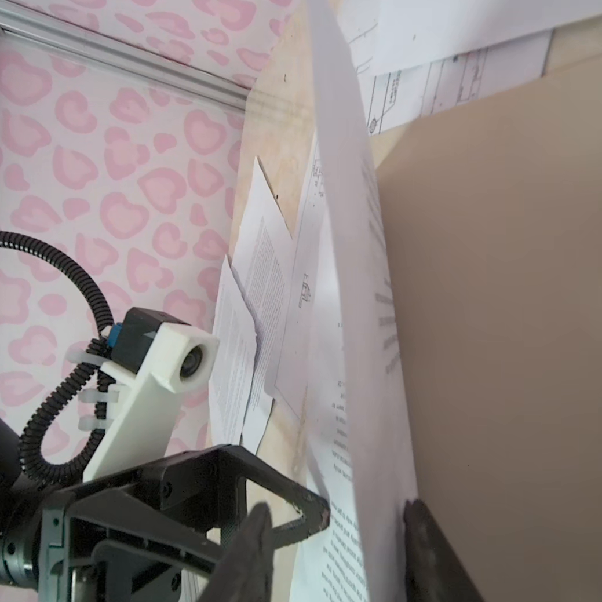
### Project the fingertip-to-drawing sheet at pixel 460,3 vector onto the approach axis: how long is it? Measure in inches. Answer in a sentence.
Looking down the gripper's axis, the fingertips are behind the drawing sheet at pixel 460,3 by 5.4 in.

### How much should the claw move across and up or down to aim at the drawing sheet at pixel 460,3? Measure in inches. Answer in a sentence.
Relative to where the gripper currently aims, the drawing sheet at pixel 460,3 lies 2.2 in to the right and 4.7 in up.

